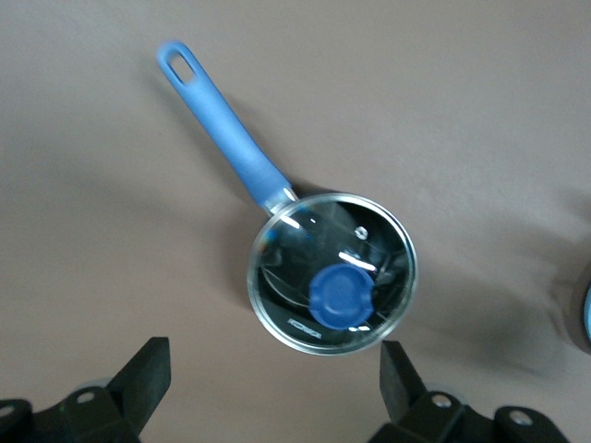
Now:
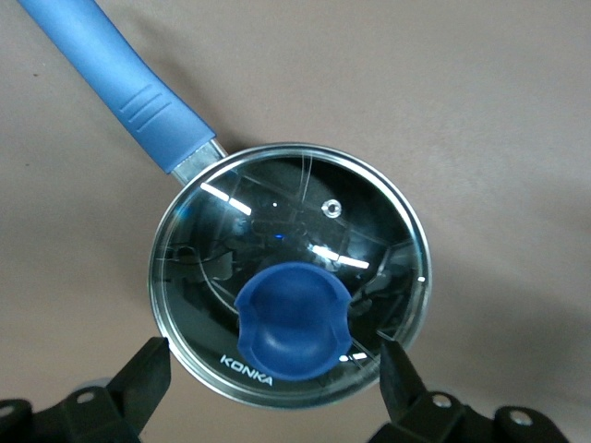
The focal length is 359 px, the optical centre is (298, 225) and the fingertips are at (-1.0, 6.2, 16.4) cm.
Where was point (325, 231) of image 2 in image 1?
[356, 246]
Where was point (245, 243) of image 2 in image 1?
[308, 253]
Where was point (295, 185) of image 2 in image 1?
[339, 218]
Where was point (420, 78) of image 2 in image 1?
[413, 143]
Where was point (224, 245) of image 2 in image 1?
[295, 253]
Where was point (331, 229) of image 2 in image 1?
[360, 245]
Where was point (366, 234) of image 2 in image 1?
[379, 248]
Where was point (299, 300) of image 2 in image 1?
[344, 285]
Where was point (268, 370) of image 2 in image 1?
[325, 323]
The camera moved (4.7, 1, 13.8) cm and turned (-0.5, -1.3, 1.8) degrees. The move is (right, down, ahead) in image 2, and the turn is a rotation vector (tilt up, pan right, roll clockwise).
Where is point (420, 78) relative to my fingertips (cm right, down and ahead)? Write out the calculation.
In image 1: (413, 143)
Lens distortion: small
With the camera's turn undone = (413, 143) rotated by (0.5, 1.3, -1.8) degrees = (420, 135)
Shift in y = 135 − 78 = 57 px
Pixels from centre = 135 − 225 = -90 px
Depth = (focal length × move down − pixels from centre × move ahead) / shift = (359 × 1 − (-90) × 13.8) / 57 = (359 − (-1242)) / 57 = 1601 / 57 = 28.1 cm
Right of the camera ≈ 9.7 cm
Down from the camera ≈ -11.6 cm
Offset = (right, down, depth) − fingertips = (9.7, -11.6, 28.1) − (-1.0, 6.2, 16.4) = (10.7, -17.8, 11.7) cm
Would the fingertips close on that exact spot? no
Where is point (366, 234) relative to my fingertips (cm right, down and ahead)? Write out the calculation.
In image 1: (379, 248)
Lens distortion: small, but the parallax is too slight for a reliable depth
Depth ≈ 23.7 cm
Right of the camera = (x − centre x) × depth / focal length = (366 − 298) × 23.7 / 359 = 4.5 cm
Down from the camera = (y − centre y) × depth / focal length = (234 − 225) × 23.7 / 359 = 0.6 cm
Offset = (right, down, depth) − fingertips = (4.5, 0.6, 23.7) − (-1.0, 6.2, 16.4) = (5.5, -5.6, 7.3) cm
Would the fingertips close on that exact spot? no
